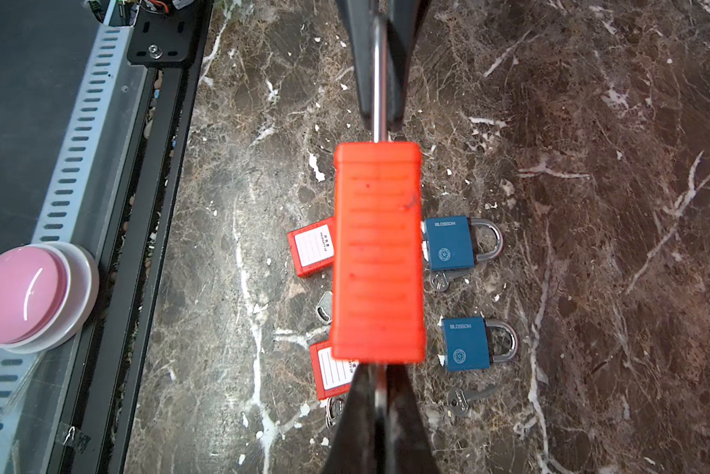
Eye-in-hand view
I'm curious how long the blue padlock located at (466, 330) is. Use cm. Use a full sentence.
The actual length of the blue padlock located at (466, 330) is close to 6.3 centimeters.
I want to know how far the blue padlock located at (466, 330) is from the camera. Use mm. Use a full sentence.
Looking through the camera, the blue padlock located at (466, 330) is about 275 millimeters away.
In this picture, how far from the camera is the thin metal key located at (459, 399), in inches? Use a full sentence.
The estimated depth of the thin metal key located at (459, 399) from the camera is 10.7 inches.
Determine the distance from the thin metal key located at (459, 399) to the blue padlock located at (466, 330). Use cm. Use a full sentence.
The thin metal key located at (459, 399) and the blue padlock located at (466, 330) are 5.2 centimeters apart.
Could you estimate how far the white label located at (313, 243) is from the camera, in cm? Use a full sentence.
The range from the camera to the white label located at (313, 243) is 29.3 centimeters.
